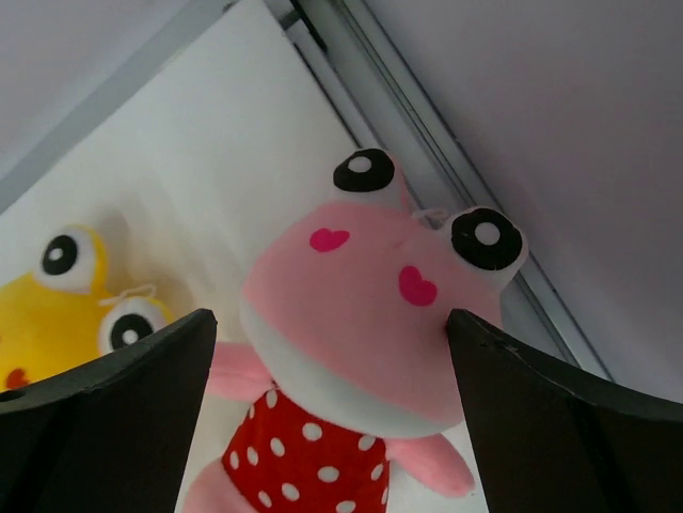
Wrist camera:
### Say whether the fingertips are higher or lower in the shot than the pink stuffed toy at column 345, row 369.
higher

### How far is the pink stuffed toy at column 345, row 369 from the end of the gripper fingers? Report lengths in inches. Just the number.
0.7

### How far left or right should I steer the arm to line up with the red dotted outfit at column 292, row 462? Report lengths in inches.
left by 0.7

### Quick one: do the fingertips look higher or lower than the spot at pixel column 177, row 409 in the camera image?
higher

